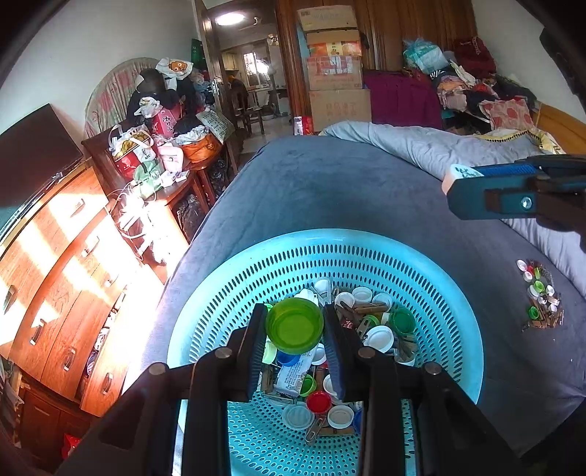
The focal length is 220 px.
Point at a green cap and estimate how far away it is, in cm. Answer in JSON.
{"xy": [295, 324], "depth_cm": 10.2}
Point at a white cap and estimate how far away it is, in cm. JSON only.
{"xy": [462, 172], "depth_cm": 7.5}
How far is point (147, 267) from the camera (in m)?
0.967
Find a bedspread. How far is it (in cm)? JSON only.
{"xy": [330, 190], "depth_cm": 63.7}
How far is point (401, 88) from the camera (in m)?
1.107
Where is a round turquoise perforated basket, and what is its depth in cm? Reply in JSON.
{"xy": [440, 278], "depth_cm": 23.3}
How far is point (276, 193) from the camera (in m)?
0.652
